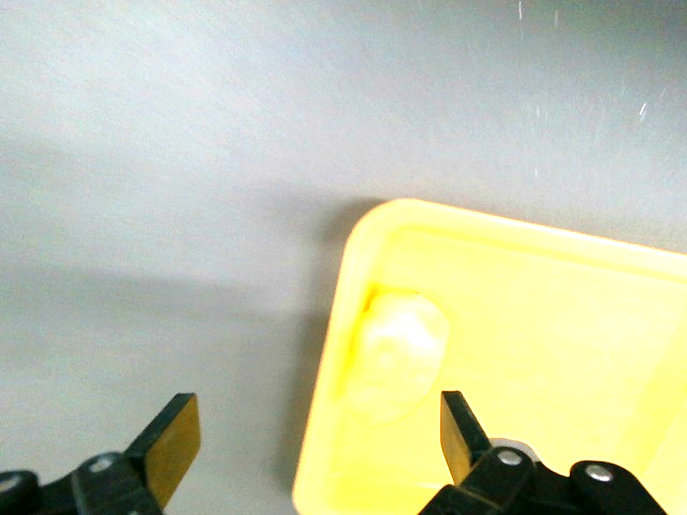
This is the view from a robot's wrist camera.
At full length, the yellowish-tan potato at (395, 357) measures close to 0.094 metres.
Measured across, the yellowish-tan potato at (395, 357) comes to 0.061 metres.
